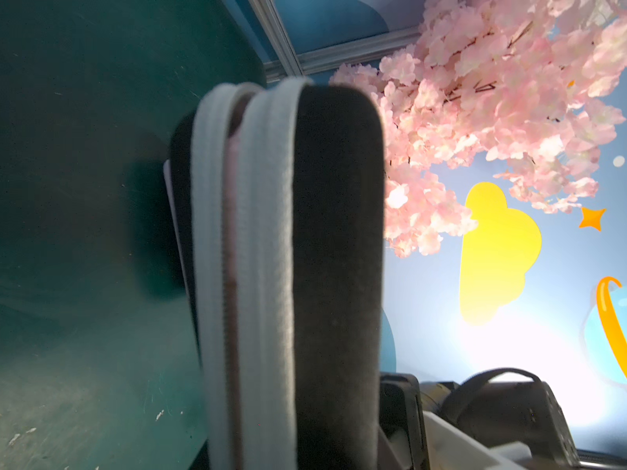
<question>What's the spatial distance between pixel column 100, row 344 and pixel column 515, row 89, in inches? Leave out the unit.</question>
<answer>24.0</answer>
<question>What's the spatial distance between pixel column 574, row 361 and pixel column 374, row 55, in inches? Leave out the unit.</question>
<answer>34.9</answer>
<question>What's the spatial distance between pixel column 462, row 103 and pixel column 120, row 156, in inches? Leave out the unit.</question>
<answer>19.9</answer>
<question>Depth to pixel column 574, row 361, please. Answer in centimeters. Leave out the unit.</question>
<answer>72.6</answer>
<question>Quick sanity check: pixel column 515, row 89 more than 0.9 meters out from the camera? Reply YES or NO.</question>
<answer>NO</answer>
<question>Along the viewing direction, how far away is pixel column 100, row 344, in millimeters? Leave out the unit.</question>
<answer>223</answer>
